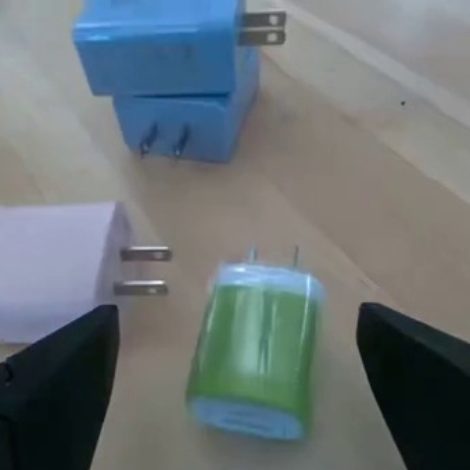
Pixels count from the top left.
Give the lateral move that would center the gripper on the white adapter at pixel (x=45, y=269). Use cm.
left by 5 centimeters

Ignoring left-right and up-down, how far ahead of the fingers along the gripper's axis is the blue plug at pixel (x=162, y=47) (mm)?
65 millimeters

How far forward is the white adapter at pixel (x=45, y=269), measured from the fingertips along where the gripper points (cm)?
2 centimeters

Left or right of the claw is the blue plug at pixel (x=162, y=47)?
left

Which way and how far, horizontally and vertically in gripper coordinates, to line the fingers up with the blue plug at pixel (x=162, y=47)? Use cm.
left by 2 centimeters and up by 7 centimeters

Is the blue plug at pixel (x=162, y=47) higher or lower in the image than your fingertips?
higher

